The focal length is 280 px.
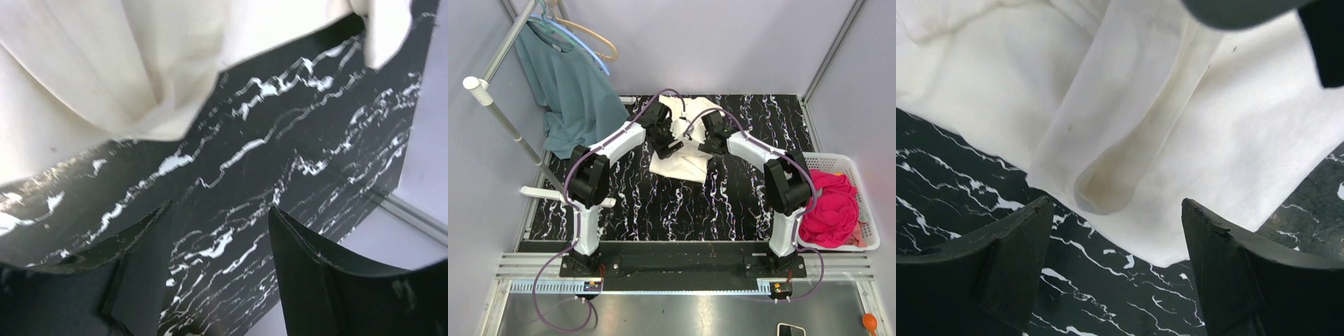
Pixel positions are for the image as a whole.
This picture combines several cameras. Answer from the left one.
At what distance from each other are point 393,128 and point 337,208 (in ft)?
0.471

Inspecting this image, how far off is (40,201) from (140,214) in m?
0.068

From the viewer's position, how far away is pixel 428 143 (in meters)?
0.438

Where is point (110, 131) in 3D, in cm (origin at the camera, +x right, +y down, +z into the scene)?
(-5.7, -1.9, 13.4)

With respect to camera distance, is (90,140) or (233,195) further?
(233,195)

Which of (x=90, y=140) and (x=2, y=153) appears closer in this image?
(x=2, y=153)

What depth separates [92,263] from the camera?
6.6 cm

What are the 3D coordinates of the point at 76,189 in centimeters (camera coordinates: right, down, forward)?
(-9.5, 1.2, 17.2)

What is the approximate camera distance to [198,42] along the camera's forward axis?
0.505ft

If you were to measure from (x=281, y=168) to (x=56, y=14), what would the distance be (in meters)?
0.226

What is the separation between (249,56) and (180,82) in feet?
0.247

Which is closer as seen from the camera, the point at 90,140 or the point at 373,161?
the point at 90,140

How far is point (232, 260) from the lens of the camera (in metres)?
0.322

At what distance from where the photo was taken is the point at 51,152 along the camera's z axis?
0.385 ft

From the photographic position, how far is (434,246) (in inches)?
20.16

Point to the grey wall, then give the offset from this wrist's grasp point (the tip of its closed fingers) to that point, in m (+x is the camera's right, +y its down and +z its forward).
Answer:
(420, 238), offset (0.378, 0.112, 0.378)

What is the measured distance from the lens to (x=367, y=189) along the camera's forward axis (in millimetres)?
456

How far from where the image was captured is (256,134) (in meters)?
0.240
